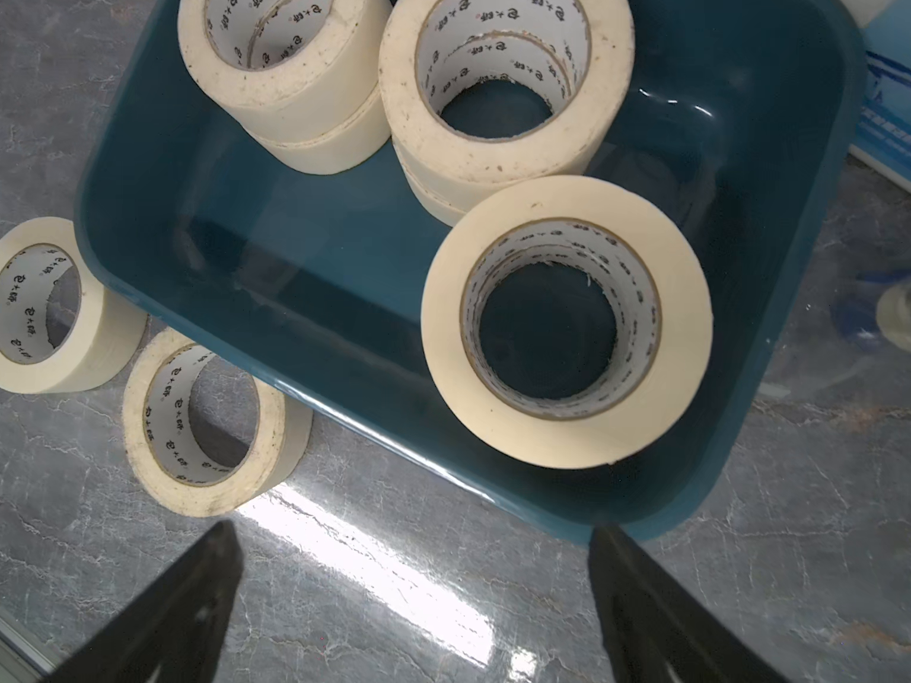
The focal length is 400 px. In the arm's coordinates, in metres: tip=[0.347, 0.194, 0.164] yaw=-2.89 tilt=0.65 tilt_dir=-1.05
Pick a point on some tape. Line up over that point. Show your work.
Tape: pixel (540, 32)
Where the gripper would land: (447, 475)
Offset right in the picture ≈ 0.049 m
Offset up in the picture ≈ 0.210 m
Picture right, in the arm's axes = (cos(yaw), sin(yaw)) = (cos(-2.89), sin(-2.89)) = (-0.969, -0.249)
Picture up, in the arm's axes = (-sin(yaw), cos(yaw)) = (0.249, -0.969)
Move = offset right · picture right + offset up · picture up = 0.049 · (-0.969, -0.249) + 0.210 · (0.249, -0.969) = (0.005, -0.216) m
Target = tip + move = (0.347, 0.194) + (0.005, -0.216) = (0.352, -0.022) m
Distance to move = √(0.005² + (-0.216)²) = 0.216 m
Lined up to begin with (within 0.02 m)? 0.216 ≥ 0.02, so no
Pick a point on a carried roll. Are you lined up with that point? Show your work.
Carried roll: pixel (279, 39)
Where the gripper would land: (447, 475)
Offset right in the picture ≈ -0.116 m
Offset up in the picture ≈ 0.249 m
Picture right, in the arm's axes = (cos(yaw), sin(yaw)) = (cos(-2.89), sin(-2.89)) = (-0.969, -0.249)
Picture up, in the arm's axes = (-sin(yaw), cos(yaw)) = (0.249, -0.969)
Move = offset right · picture right + offset up · picture up = -0.116 · (-0.969, -0.249) + 0.249 · (0.249, -0.969) = (0.174, -0.212) m
Target = tip + move = (0.347, 0.194) + (0.174, -0.212) = (0.521, -0.018) m
Distance to move = √(0.174² + (-0.212)²) = 0.274 m
Lined up (within 0.02 m)? 0.274 ≥ 0.02, so no
